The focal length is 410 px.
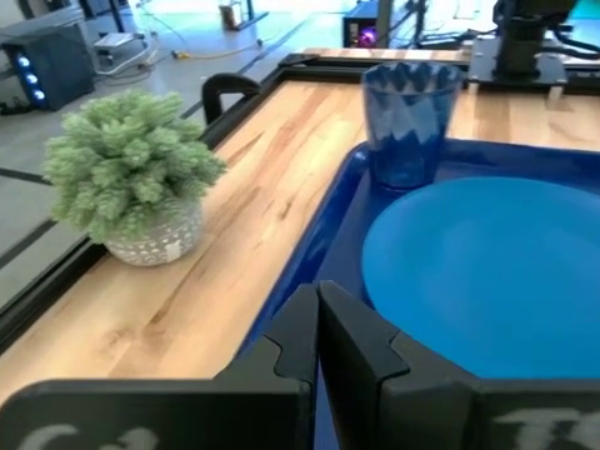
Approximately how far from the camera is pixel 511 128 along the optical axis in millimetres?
530

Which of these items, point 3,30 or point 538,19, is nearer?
point 538,19

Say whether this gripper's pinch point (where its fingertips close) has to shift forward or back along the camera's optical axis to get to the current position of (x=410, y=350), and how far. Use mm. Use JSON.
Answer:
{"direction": "back", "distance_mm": 42}

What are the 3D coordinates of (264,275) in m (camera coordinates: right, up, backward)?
(-0.032, -0.044, -0.355)

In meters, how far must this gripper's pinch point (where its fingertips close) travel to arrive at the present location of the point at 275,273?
0.248

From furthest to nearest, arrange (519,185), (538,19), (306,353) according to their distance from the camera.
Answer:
(538,19)
(519,185)
(306,353)

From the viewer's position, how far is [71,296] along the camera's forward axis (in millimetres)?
347

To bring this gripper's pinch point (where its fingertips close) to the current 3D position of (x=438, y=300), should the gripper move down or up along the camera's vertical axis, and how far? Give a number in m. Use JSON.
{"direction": "down", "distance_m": 0.037}

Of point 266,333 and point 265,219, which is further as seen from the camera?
point 265,219

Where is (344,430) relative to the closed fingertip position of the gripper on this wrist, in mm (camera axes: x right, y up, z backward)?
(5, -20, 30)

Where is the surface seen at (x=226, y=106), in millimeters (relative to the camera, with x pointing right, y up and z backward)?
(-120, 193, -657)

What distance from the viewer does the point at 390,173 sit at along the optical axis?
0.419 metres

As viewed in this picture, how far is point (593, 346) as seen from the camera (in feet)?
0.919

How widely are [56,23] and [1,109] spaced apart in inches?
31.81

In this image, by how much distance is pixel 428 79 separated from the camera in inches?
16.17

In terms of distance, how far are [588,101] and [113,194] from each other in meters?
0.615

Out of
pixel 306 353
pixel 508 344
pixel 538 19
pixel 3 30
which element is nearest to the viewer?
pixel 306 353

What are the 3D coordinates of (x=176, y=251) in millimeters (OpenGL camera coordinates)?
(-111, -24, -359)

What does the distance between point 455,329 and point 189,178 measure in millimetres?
230

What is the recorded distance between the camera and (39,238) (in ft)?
5.939

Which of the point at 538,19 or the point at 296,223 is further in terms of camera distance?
the point at 538,19

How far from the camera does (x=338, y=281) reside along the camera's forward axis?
341 mm

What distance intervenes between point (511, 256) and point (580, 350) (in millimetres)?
90

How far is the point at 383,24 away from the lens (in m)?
1.864

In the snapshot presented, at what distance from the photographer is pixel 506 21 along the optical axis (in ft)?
1.863

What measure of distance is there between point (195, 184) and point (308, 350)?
275 millimetres

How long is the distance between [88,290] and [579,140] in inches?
22.08
